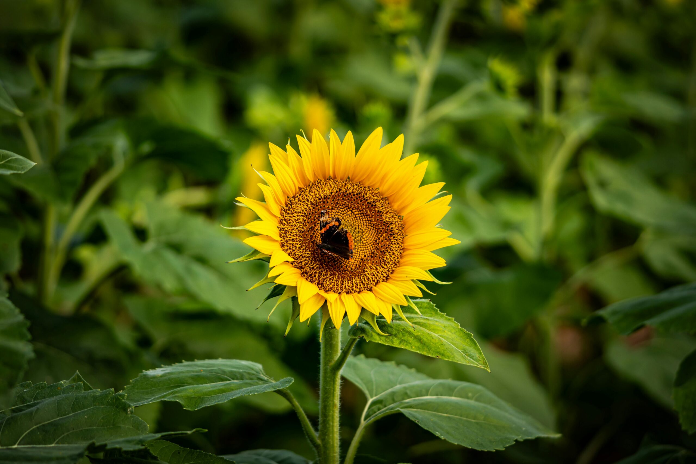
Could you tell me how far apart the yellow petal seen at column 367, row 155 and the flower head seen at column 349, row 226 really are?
0.054 m
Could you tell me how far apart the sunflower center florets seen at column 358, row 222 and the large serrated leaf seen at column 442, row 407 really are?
0.150 m
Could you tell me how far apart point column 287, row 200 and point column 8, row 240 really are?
0.306 m
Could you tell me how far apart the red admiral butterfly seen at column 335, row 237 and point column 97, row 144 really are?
0.300 m
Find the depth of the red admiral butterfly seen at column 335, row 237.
0.547 m
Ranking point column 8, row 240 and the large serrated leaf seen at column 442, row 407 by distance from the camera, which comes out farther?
point column 8, row 240
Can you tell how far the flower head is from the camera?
0.567 m
